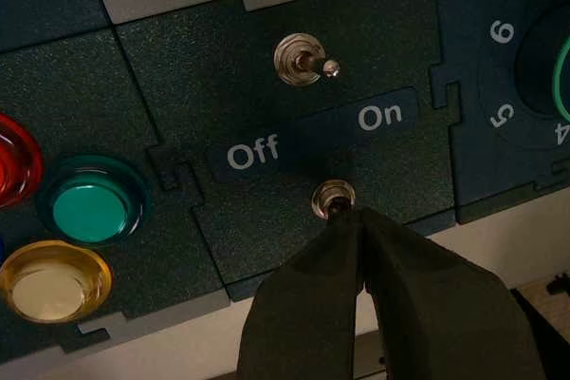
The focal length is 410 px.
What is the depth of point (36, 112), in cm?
11.8
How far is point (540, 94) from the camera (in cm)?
14.6
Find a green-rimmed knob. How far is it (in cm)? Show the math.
Pixel: (94, 192)
Endpoints: (73, 240), (114, 159)
Size in pixels = sqrt((114 - 73)^2 + (240 - 159)^2) = 91 px
Real size: about 2.8 cm
Distance = focal length * real size / size in pixels = 410 * 2.8 / 91 = 12.6 cm
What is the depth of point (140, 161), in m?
0.132
